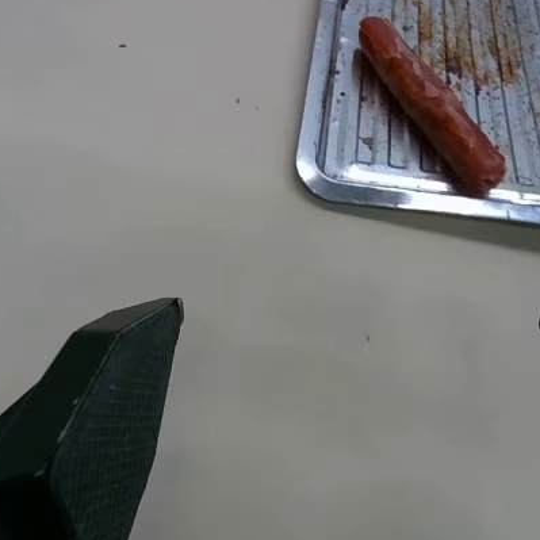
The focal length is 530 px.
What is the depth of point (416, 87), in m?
0.192
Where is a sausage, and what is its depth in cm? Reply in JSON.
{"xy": [478, 164], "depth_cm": 17.9}
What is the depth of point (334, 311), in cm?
15.4
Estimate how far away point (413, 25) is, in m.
0.228
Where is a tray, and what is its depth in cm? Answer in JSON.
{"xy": [517, 34], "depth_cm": 23.5}
